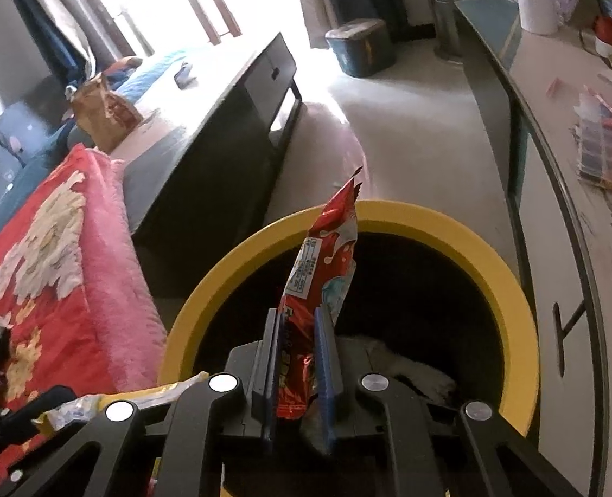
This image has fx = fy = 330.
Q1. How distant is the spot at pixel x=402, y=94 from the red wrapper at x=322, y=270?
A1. The distance from the red wrapper at x=322, y=270 to the spot at pixel x=402, y=94 is 145.0cm.

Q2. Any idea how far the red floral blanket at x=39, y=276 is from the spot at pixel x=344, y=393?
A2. The red floral blanket at x=39, y=276 and the spot at pixel x=344, y=393 are 39.4cm apart.

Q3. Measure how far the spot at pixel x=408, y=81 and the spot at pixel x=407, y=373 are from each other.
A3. The spot at pixel x=408, y=81 and the spot at pixel x=407, y=373 sit about 144.0cm from each other.

